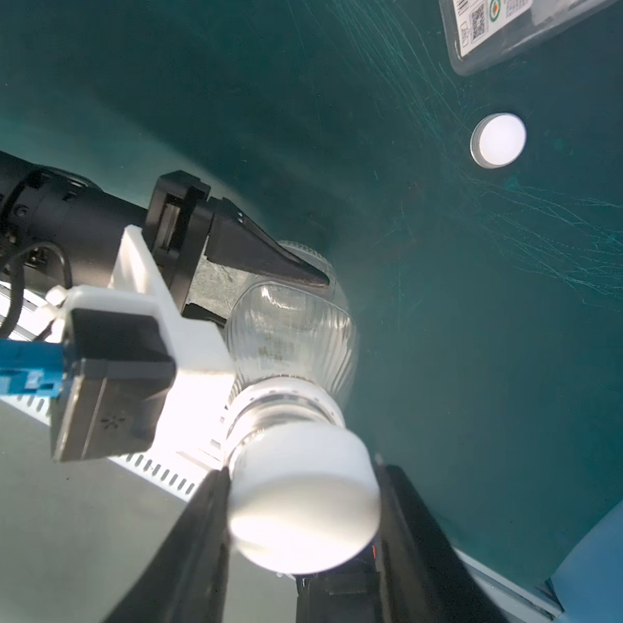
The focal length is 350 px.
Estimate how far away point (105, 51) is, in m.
0.291
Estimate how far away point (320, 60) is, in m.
0.289
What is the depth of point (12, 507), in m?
0.426
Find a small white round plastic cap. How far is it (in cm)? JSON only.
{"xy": [306, 494], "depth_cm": 8.0}
